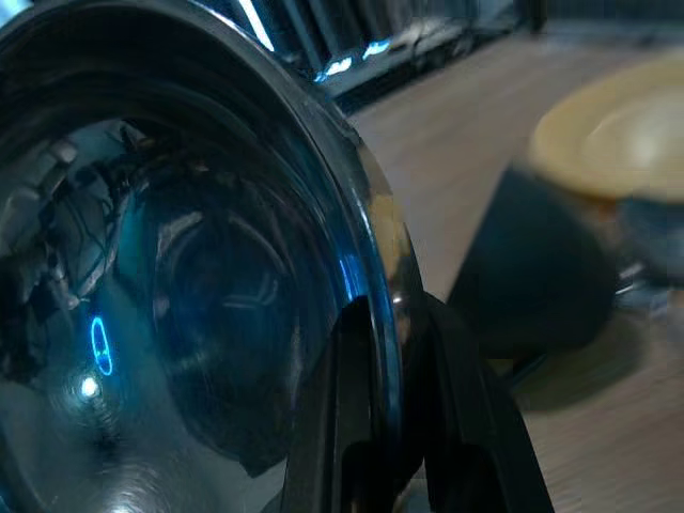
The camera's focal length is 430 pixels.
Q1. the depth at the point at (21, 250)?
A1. 14.8 cm

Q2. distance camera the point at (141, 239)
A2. 14.7 cm

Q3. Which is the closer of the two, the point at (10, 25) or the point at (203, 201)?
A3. The point at (10, 25)

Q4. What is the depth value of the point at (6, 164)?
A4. 13.6 cm

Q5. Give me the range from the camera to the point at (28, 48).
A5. 10.3 cm

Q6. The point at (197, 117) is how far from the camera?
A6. 12.1 cm

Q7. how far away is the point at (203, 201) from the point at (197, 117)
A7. 2.6 cm

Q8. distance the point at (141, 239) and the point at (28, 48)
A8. 6.3 cm

